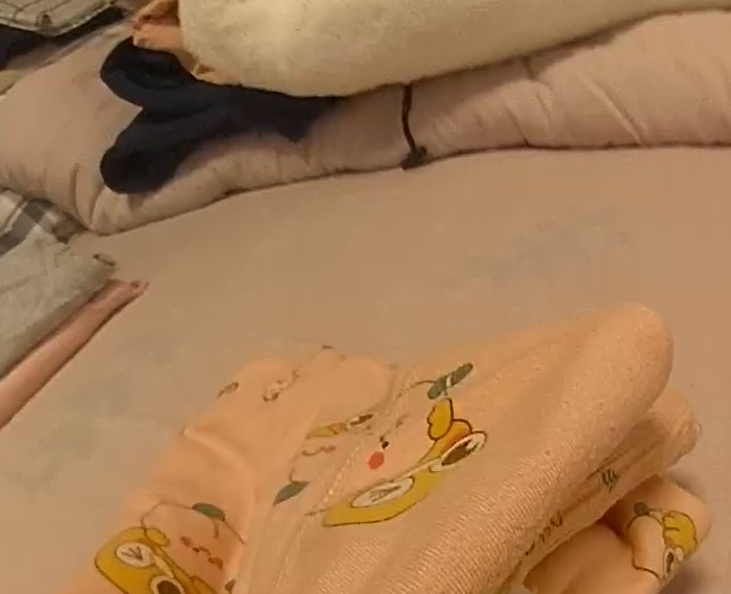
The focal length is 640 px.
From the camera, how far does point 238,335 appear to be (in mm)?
374

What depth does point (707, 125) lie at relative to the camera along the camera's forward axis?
1.192ft

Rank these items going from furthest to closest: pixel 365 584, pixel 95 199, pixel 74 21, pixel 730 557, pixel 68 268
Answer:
pixel 74 21 → pixel 95 199 → pixel 68 268 → pixel 730 557 → pixel 365 584

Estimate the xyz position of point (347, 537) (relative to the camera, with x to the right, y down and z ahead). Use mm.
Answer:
(-3, 37, 94)

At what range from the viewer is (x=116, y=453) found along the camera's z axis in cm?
31.9

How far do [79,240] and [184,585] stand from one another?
0.693 metres

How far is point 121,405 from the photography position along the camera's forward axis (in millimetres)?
362

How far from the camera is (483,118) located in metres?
0.460

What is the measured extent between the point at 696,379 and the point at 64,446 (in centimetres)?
33.7

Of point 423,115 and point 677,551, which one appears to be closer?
point 677,551

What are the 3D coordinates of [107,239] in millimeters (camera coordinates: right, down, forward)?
(-297, -81, 721)

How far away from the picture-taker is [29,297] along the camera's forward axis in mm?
464

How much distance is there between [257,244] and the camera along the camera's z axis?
49.5 centimetres

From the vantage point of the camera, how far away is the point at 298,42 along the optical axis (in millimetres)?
443

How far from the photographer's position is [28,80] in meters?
0.787

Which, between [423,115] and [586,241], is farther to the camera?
[423,115]

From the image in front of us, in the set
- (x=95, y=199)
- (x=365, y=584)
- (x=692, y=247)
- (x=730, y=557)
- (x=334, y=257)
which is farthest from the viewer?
(x=95, y=199)

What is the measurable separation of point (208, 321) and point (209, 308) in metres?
0.019

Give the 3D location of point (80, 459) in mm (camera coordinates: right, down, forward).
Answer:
(-160, 85, 329)

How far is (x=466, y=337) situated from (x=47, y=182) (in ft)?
2.140

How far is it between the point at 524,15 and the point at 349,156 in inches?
7.77

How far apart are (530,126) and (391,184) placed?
115mm

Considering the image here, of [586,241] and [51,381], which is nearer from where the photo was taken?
[586,241]
